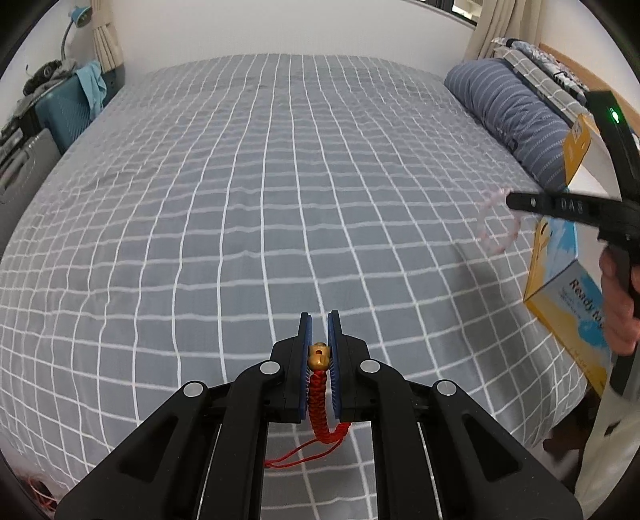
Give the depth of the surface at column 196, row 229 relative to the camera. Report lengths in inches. About 10.7 in.
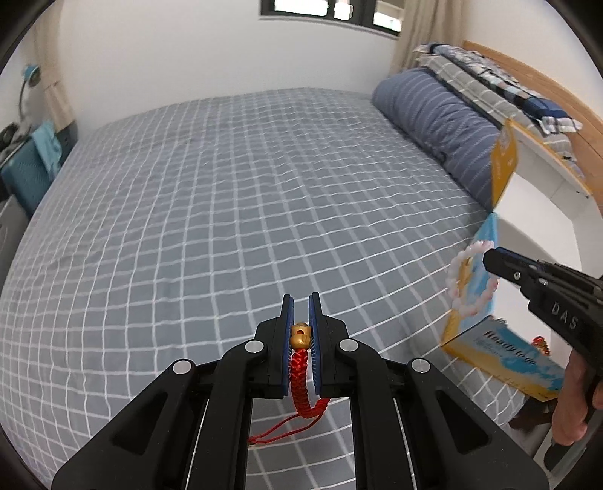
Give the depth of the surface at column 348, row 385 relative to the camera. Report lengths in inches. About 2.5 in.
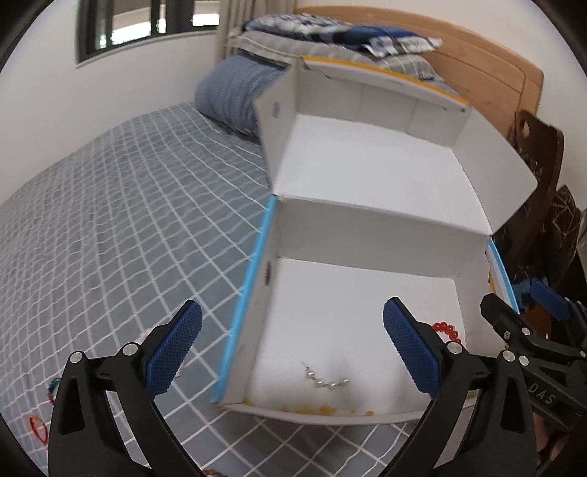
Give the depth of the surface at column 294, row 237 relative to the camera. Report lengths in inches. About 12.3 in.
